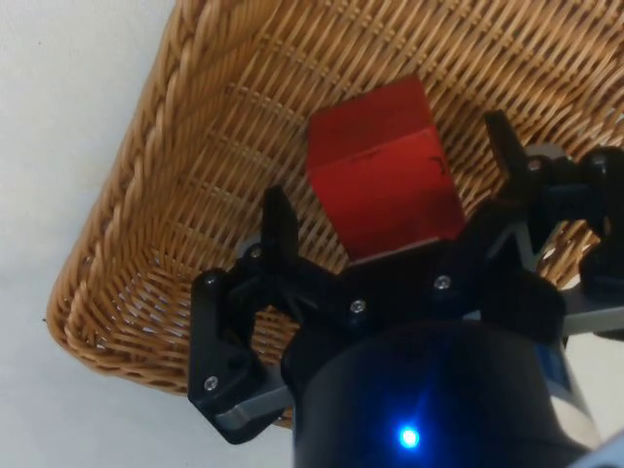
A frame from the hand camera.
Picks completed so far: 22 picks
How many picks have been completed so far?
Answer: 22 picks
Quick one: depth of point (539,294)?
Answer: Roughly 5.4 inches.
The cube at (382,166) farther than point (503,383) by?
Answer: It's 4.0 inches farther away.
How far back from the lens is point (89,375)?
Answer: The camera is 15.6 inches from point (89,375).
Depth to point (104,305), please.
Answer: The depth is 11.2 inches.
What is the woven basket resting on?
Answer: A pale, whitish surface
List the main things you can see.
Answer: Red block, wicker basket, black gripper
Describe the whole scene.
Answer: A black robotic gripper with a glowing blue light reaches over a woven wicker basket. A red block sits in the basket near the gripper's open fingers. The basket stands on a pale surface.
